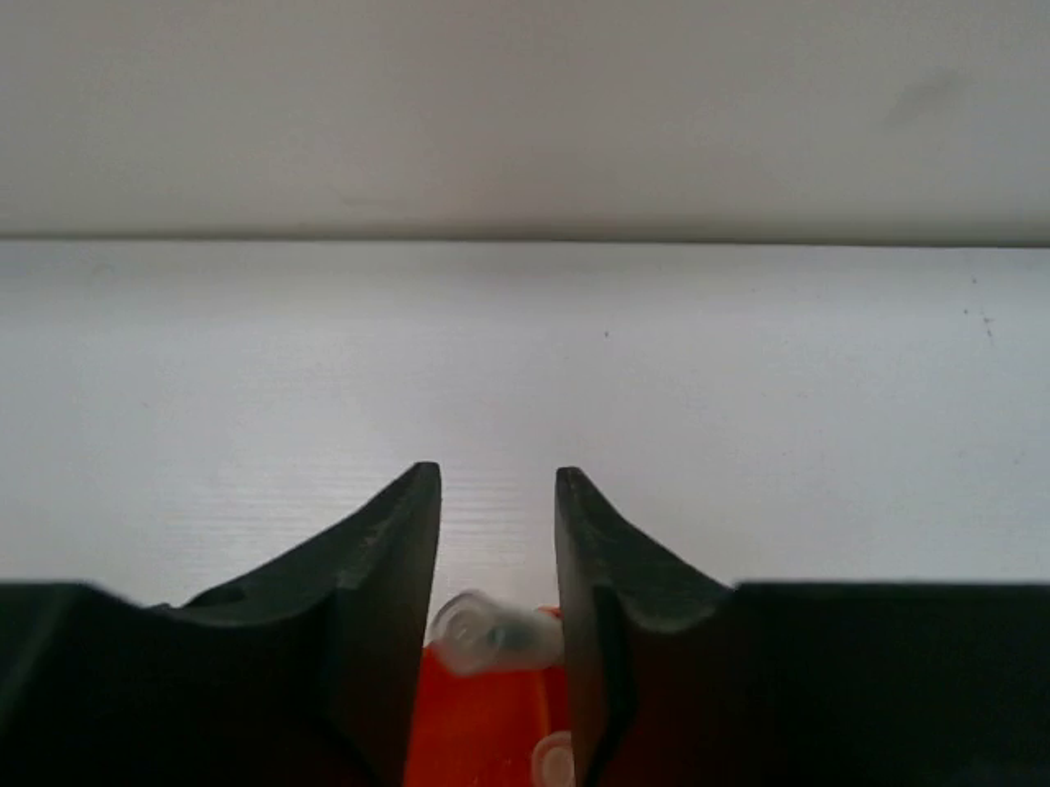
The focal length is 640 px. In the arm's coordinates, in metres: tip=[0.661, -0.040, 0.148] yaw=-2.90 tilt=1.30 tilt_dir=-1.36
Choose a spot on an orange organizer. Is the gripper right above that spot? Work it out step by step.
Orange organizer: pixel (493, 728)
Where the gripper would land: (478, 561)
Gap right in the image ≈ 0.005 m
Gap up in the image ≈ -0.059 m
Image right, in the arm's axes = (cos(yaw), sin(yaw)) = (cos(-2.90), sin(-2.90)) = (-0.971, -0.239)
Image up, in the arm's axes = (-sin(yaw), cos(yaw)) = (0.239, -0.971)
Move = gap right × image right + gap up × image up = 0.005 × (-0.971, -0.239) + (-0.059) × (0.239, -0.971) = (-0.019, 0.056) m
Goal = tip + move = (0.661, -0.040) + (-0.019, 0.056) = (0.642, 0.016) m
Length of the move = √((-0.019)² + 0.056²) = 0.059 m
Lined up (within 0.02 m)? 0.059 ≥ 0.02, so no
